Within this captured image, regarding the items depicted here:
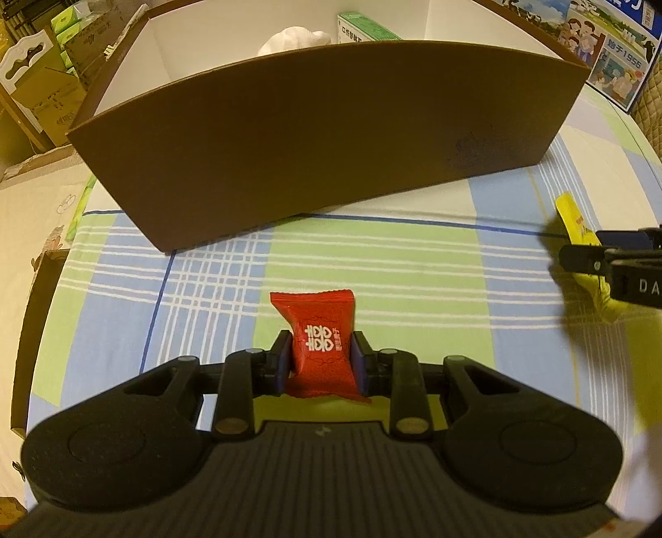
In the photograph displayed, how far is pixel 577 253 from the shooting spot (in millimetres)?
142

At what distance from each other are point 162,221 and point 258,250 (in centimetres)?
6.7

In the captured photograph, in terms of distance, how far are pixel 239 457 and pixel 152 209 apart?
0.153 m

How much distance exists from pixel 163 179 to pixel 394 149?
0.440ft

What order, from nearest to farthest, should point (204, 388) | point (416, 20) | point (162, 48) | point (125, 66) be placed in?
point (204, 388) < point (125, 66) < point (162, 48) < point (416, 20)

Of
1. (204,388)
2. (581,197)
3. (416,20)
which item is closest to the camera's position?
(204,388)

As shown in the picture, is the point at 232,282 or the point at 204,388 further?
the point at 232,282

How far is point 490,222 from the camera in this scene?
0.207 m

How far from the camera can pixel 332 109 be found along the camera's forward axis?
0.452ft

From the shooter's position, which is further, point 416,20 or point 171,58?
point 416,20

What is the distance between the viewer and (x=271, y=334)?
176mm

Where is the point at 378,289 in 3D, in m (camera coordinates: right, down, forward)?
(0.034, 0.017, 0.188)

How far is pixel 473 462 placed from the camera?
0.045 metres

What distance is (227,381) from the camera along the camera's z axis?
0.081 metres

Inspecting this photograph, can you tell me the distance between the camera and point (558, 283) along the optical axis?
0.181m

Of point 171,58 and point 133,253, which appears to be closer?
point 133,253

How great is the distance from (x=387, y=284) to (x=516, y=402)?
131 mm

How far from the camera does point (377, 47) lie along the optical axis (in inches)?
4.36

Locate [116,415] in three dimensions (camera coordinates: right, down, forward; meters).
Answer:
(-0.049, 0.036, 0.054)

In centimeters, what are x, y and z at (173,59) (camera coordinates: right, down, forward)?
(-17.2, -23.4, 26.7)

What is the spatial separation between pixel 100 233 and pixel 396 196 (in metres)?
0.247

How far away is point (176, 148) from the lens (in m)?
0.129

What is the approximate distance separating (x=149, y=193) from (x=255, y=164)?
0.061m
